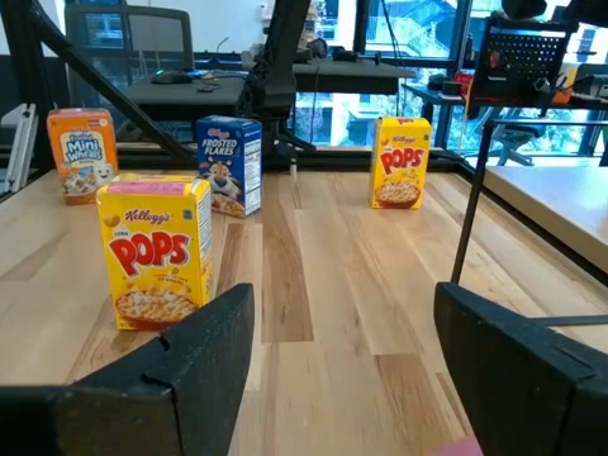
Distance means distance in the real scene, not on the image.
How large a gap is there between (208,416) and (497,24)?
251.9 centimetres

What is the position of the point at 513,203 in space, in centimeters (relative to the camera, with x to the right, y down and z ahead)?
(13.5, -1.6, 26.1)

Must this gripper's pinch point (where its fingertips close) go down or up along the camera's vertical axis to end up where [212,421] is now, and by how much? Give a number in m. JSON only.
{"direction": "down", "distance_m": 0.017}

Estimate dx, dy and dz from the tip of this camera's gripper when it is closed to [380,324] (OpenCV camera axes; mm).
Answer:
(56, 67, 254)

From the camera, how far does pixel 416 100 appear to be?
9.983ft

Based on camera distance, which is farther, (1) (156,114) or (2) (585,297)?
(1) (156,114)

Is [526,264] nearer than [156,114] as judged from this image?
Yes

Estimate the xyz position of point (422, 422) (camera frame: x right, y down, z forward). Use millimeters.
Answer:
(79, 130, 271)

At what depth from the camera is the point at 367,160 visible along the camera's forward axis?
0.78 metres

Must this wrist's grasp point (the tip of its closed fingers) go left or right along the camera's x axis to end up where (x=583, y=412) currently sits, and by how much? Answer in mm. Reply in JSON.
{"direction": "right", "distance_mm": 25}

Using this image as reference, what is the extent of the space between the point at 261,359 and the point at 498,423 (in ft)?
0.86

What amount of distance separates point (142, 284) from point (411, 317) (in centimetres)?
23.3

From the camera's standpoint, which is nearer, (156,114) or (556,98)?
(156,114)

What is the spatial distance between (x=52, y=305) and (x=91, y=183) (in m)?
0.25

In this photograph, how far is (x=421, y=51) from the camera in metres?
3.74

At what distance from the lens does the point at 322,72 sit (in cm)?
107.0

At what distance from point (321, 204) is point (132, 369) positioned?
554 millimetres

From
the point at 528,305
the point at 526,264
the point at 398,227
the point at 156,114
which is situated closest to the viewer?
the point at 528,305

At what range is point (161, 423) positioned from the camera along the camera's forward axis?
5.7cm

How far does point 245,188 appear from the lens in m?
0.54

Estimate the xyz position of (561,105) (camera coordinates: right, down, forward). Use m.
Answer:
(1.515, -0.719, 2.371)

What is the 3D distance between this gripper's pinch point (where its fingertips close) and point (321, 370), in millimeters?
221

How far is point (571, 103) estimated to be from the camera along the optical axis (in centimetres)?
239.4

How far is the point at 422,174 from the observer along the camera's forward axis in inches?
22.94

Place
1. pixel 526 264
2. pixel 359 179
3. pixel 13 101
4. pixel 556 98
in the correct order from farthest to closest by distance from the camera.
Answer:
pixel 13 101 → pixel 556 98 → pixel 359 179 → pixel 526 264

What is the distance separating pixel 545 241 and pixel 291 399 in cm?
41.4

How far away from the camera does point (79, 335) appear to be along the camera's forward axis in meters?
0.34
